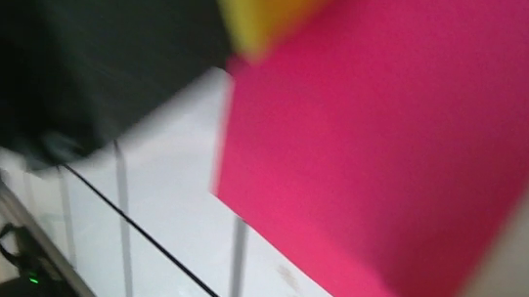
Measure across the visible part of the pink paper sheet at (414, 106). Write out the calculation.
True size ≈ 6.9 cm
Edge pixels: (300, 31), (528, 182)
Size in pixels = √((528 − 300)² + (182 − 31)²) = 273 px
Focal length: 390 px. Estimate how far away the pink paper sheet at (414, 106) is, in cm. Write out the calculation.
Distance = focal length × true size / size in pixels = 390 × 6.9 / 273 = 9.9 cm
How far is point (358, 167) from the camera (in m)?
0.105
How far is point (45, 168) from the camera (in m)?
0.084
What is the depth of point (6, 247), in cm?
43.7
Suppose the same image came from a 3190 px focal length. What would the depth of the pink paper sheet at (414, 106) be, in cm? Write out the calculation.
Distance = focal length × true size / size in pixels = 3190 × 6.9 / 273 = 80.6 cm
